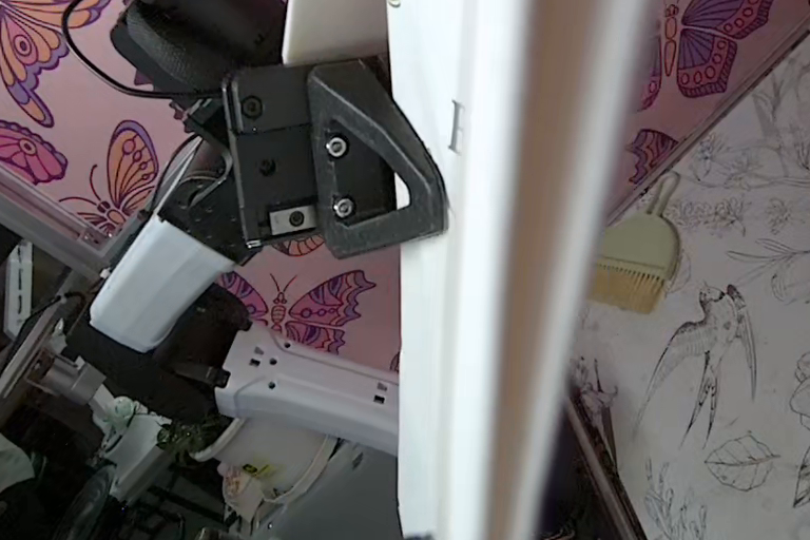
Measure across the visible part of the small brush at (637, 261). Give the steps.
Physical size ≈ 14.3 cm
Edges: (625, 309), (659, 181)
Size in the image = √((659 - 625)² + (309 - 181)²) = 132 px
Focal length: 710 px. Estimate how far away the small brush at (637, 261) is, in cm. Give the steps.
Depth = focal length × physical size / size in the image = 710 × 14.3 / 132 = 76.9 cm
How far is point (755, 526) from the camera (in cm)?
51.4
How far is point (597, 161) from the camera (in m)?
0.05
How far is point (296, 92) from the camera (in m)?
0.25
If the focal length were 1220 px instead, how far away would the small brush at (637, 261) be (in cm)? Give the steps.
Depth = focal length × physical size / size in the image = 1220 × 14.3 / 132 = 132.2 cm
